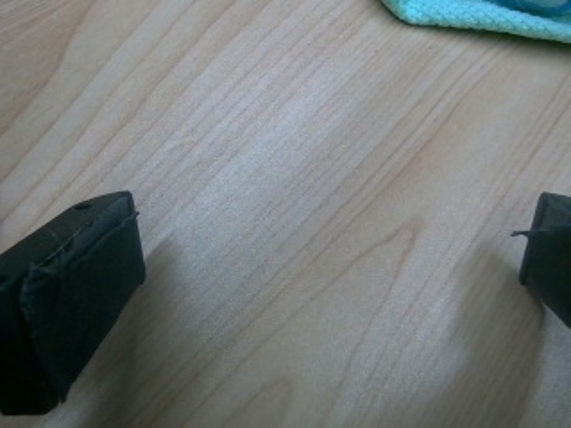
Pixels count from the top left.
(1) Not the pixel distance, the real one: how far is the spot at [480, 296] from the spot at [93, 183]? [meters]
Solution: 0.105 m
(2) distance from camera to the spot at [93, 183]? [meters]
Solution: 0.108 m
(3) Tell me the distance from the viewpoint to the mint green cloth near [548, 20]. [meters]
Solution: 0.116 m
(4) Would you say the spot at [312, 264] lies more than 0.05 m from where the camera is? Answer yes or no.
Solution: Yes
(5) Tell me the distance from the viewpoint to the spot at [83, 256]. [meters]
Solution: 0.066 m
(6) Taking the spot at [353, 307] as the closer one, how much farther is the spot at [471, 74]? [meters]
Solution: 0.025 m
(7) Out of the spot at [498, 54] and the spot at [480, 296], which is closer in?
Solution: The spot at [480, 296]
